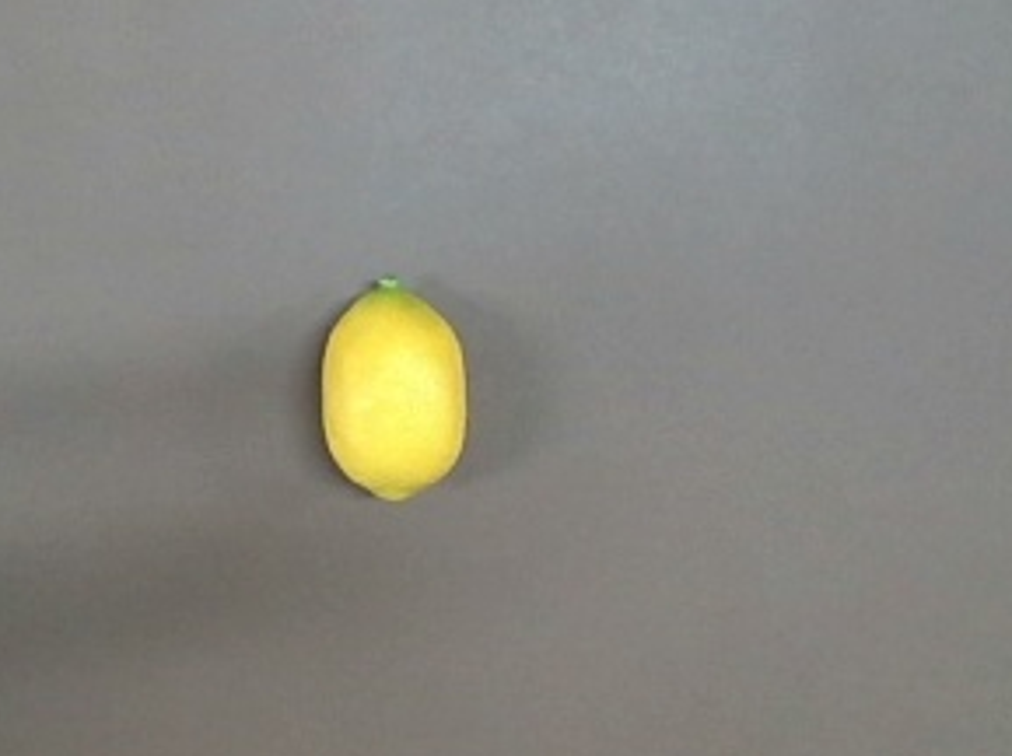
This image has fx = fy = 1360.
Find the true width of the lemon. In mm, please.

Probably around 57 millimetres.

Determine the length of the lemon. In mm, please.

Estimated 92 millimetres.

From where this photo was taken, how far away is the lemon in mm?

Its depth is about 546 millimetres.

